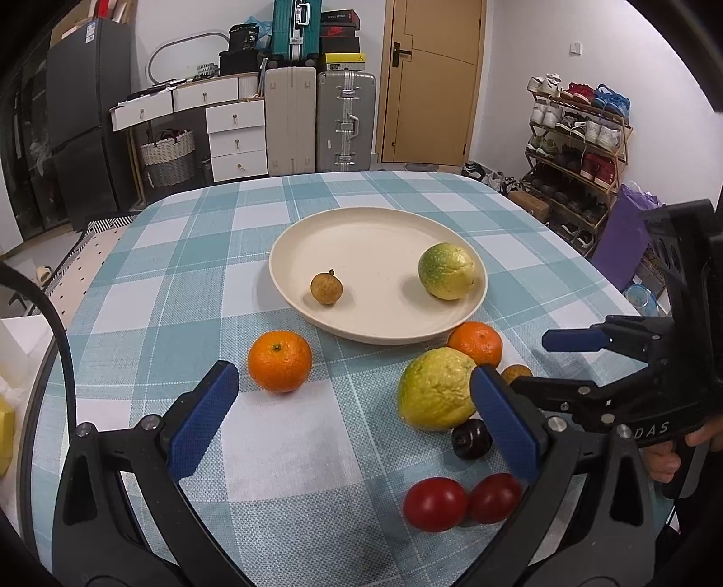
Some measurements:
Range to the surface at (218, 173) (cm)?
173.6 cm

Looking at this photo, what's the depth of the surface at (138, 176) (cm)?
157.7 cm

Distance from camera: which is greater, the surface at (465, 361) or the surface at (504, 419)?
The surface at (465, 361)

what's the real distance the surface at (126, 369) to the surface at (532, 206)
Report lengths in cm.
217.6 cm

